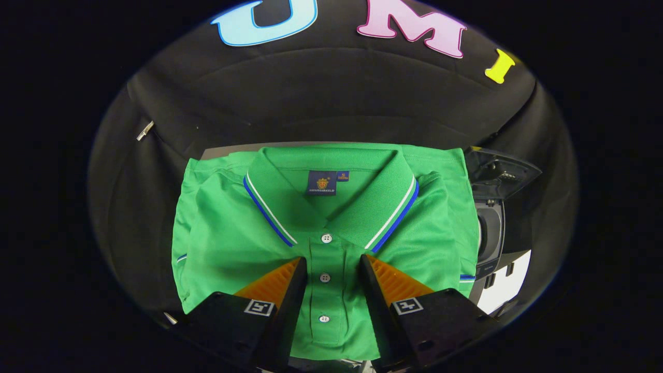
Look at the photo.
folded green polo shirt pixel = <331, 228>
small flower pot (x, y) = small flower pot not found
